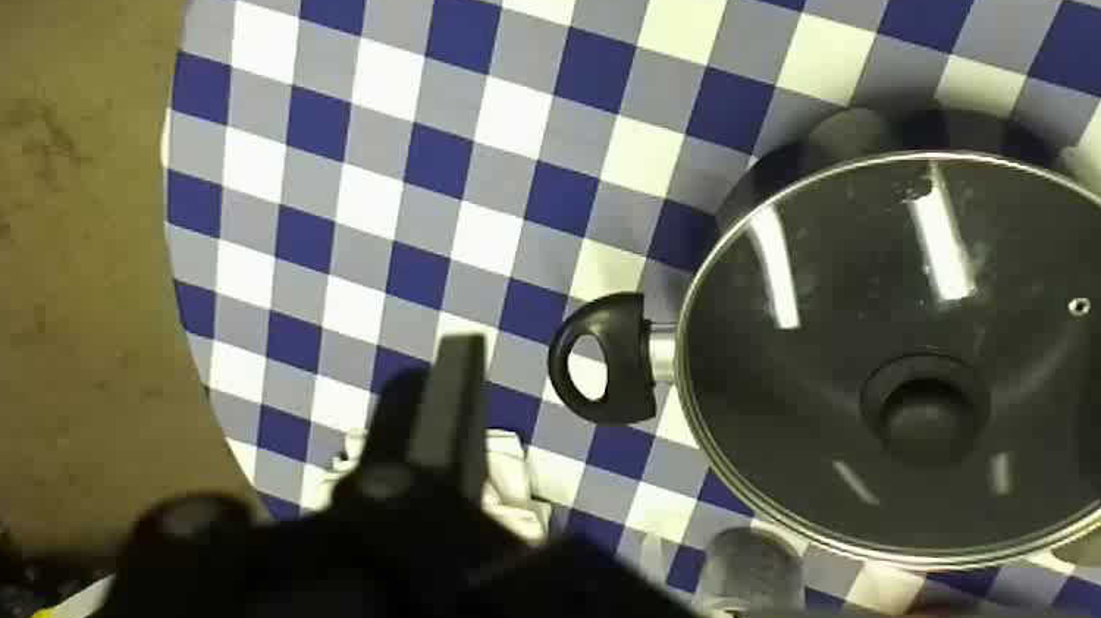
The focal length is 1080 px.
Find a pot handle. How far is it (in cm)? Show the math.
Location: (609, 319)
Edge pixels: (548, 364), (649, 356)
Size in pixels = sqrt((649 - 548)**2 + (364 - 356)**2) = 101 px
Real size ~ 5.5 cm
Distance from the camera = focal length * real size / size in pixels = 1080 * 5.5 / 101 = 58.8 cm
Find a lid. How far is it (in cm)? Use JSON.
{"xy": [903, 300], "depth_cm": 52.9}
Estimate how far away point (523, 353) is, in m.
0.732
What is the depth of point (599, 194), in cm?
66.2
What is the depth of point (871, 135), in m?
0.535
